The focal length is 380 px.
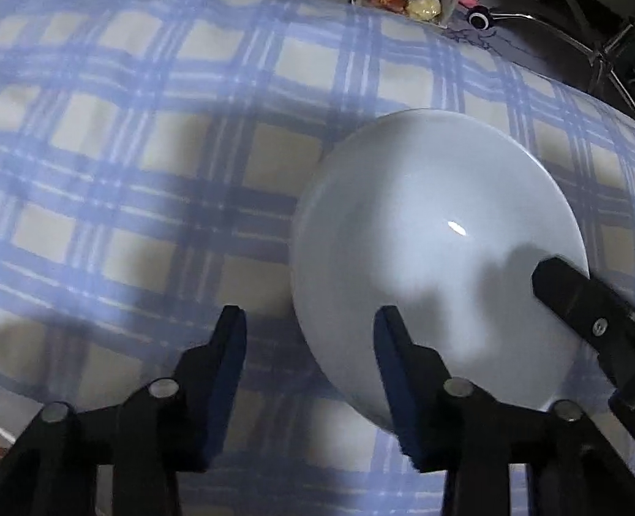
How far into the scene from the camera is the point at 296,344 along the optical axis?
14.2 centimetres

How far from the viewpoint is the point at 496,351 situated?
0.128 meters

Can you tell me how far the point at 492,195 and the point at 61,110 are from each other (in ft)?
0.655

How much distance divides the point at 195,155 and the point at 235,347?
0.299ft

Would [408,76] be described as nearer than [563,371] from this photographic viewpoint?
No

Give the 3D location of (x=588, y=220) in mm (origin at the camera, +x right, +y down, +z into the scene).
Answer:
(156, -17, 175)

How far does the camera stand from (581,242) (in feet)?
0.391

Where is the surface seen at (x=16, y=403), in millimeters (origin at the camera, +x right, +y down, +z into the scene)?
(-130, 69, 118)

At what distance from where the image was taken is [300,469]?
0.439 feet

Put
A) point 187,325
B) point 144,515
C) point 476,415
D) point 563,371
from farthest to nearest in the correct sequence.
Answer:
point 187,325 > point 563,371 > point 476,415 > point 144,515

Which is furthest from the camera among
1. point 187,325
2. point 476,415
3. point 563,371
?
point 187,325

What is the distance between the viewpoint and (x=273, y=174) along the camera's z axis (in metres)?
0.154

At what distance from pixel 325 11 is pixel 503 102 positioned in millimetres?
116

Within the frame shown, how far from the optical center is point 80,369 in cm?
12.9

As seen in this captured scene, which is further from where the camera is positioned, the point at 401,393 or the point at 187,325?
the point at 187,325

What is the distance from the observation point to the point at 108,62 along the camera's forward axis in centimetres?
15.1

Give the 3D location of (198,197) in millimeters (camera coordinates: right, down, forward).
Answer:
(-50, -25, 150)

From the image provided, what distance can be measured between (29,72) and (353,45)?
0.181 meters

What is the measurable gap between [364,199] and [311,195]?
0.027 m

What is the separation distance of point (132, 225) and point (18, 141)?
0.267 ft

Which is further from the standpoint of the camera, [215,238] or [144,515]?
[215,238]

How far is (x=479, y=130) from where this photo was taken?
123 millimetres

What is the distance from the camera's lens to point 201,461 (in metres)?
0.064
